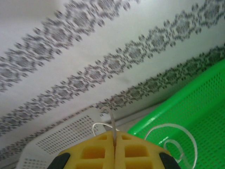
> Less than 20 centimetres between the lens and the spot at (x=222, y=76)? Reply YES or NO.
NO
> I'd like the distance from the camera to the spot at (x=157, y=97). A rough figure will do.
0.46 metres
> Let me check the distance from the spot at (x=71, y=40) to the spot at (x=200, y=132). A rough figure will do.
0.38 metres
